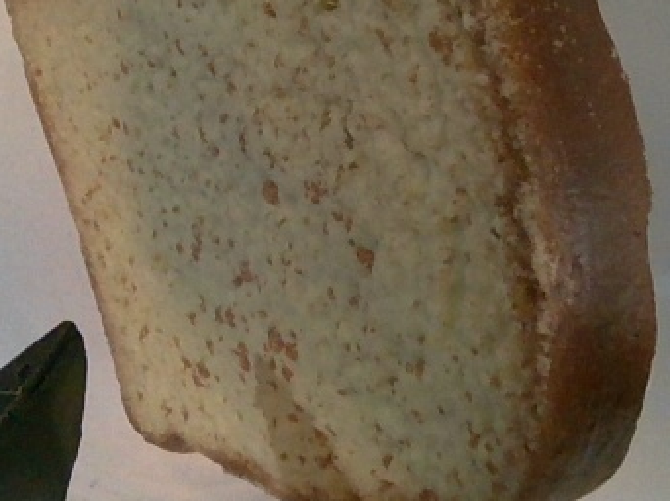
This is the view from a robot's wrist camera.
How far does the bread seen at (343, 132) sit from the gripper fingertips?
0.031 m away.
